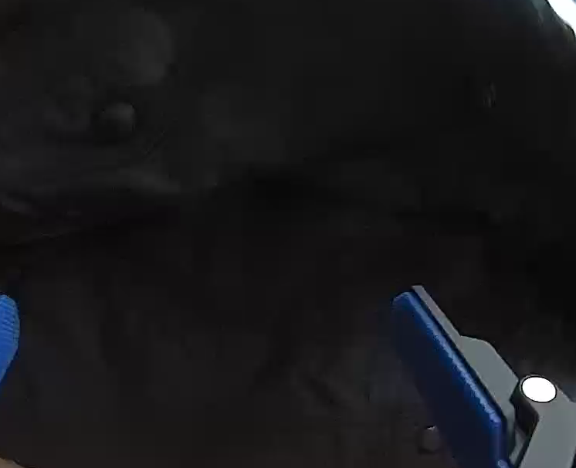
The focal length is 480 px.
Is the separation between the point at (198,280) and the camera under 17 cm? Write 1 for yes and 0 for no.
0

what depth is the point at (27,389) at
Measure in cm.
~18.1 cm

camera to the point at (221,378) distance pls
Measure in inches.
~9.0 in

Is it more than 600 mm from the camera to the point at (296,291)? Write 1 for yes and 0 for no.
0

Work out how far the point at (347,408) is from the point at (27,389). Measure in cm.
~16.8 cm

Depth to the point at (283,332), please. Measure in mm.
~251 mm

